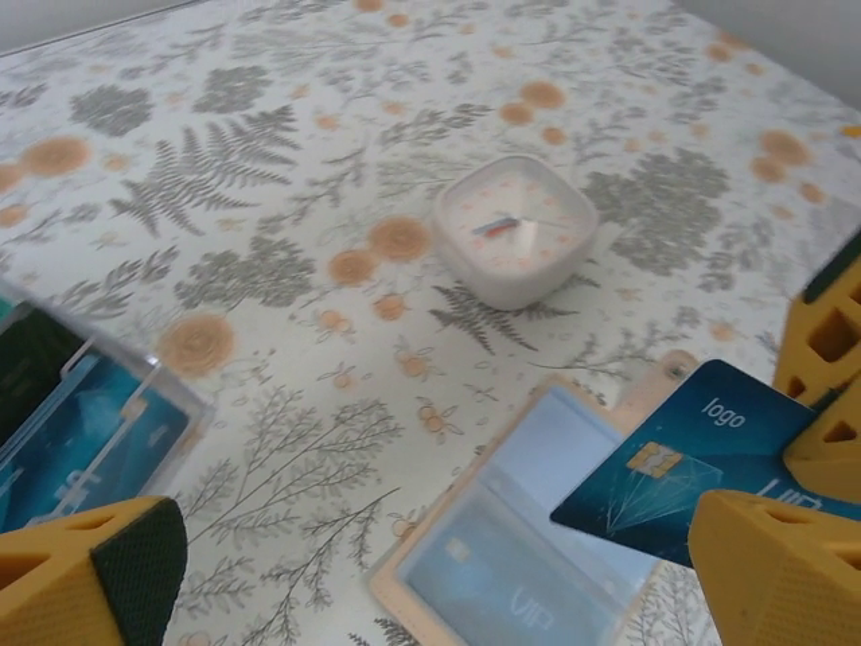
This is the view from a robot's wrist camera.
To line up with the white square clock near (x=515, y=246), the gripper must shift right.
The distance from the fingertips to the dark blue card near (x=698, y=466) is 6.7 cm.
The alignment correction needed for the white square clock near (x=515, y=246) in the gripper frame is 5.2 cm right and 2.7 cm down.
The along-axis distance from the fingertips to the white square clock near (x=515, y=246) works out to 25.1 cm.
